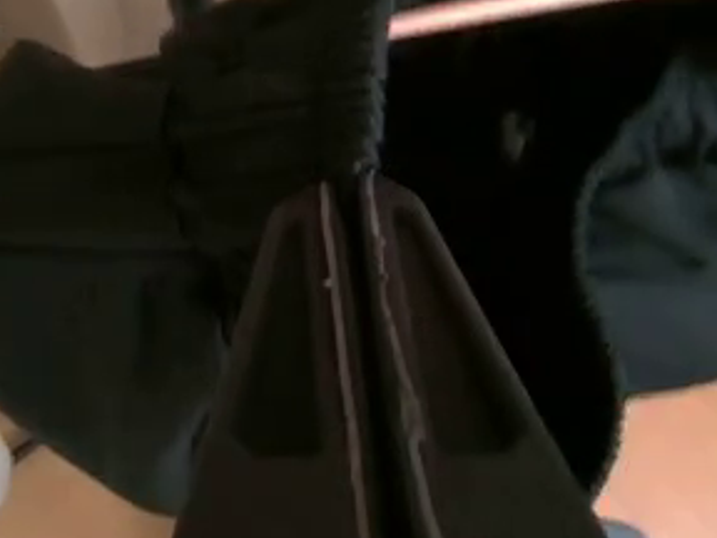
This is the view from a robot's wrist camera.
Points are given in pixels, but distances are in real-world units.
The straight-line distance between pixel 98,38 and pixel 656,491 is 1.12 m.
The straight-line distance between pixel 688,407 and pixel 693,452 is 0.07 m.
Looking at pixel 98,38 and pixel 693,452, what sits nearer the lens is pixel 98,38.
